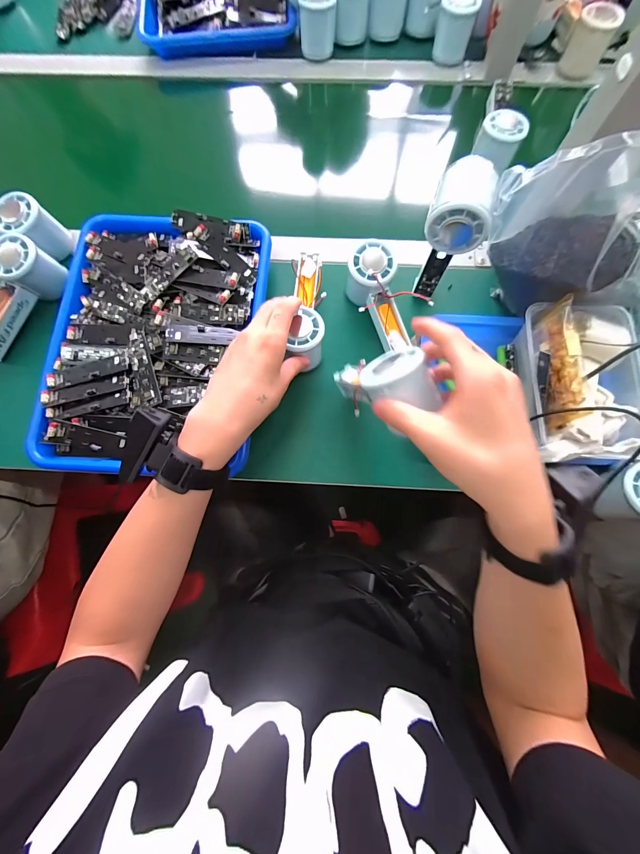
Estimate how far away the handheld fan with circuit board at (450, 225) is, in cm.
35.3
